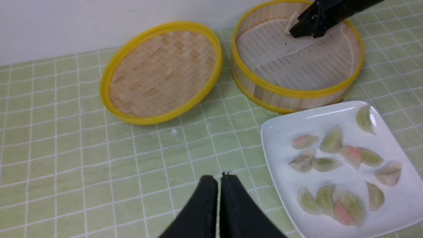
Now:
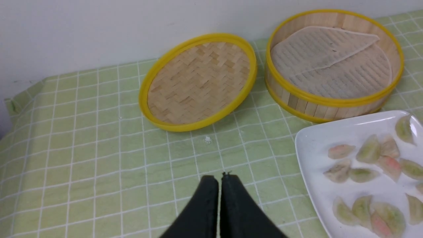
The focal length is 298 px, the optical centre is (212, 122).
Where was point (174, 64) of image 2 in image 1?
[138, 54]
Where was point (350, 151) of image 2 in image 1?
[313, 141]
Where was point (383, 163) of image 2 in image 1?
[345, 152]
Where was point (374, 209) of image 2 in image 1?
[337, 198]
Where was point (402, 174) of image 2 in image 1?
[362, 162]
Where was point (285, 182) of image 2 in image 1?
[251, 174]
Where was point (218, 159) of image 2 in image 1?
[186, 152]
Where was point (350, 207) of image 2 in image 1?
[314, 196]
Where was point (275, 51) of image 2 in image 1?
[241, 41]
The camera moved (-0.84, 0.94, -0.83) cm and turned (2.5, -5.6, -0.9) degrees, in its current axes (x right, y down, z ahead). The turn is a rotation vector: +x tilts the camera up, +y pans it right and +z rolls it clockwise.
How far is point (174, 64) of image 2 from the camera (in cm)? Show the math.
Same point in image 1: (138, 54)
Lens distortion: small
With the camera's turn undone = (138, 54) rotated by (-2.5, 5.6, 0.9) degrees = (170, 68)
Disparity in x = 170 - 174 = -4 px, too small to triangulate
Depth by eye ≈ 69.3 cm
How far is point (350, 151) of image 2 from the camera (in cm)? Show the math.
Same point in image 1: (313, 141)
Lens distortion: small
With the camera's turn undone = (313, 141) rotated by (-2.5, 5.6, 0.9) degrees = (347, 157)
Disparity in y = 157 - 151 = 6 px, too small to triangulate
Depth by eye ≈ 53.6 cm
